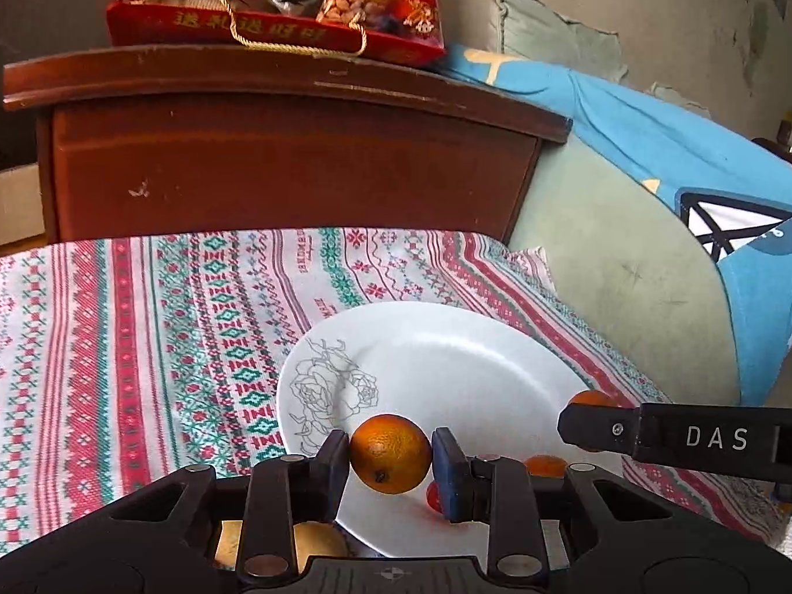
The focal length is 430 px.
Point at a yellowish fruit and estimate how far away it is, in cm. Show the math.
Position in the image: (391, 454)
Edges: (361, 425), (419, 483)
Span in the image = √((419 − 361)² + (483 − 425)²) = 82 px
Real span ≈ 2.9 cm
Depth = focal length × real span ÷ span in the image = 430 × 2.9 ÷ 82 = 15.2 cm
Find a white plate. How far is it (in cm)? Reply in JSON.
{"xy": [436, 365], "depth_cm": 28.0}
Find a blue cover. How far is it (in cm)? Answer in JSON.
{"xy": [684, 158], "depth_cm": 29.3}
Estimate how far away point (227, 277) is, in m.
0.298
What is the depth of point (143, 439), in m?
0.183
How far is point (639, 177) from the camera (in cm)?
33.5
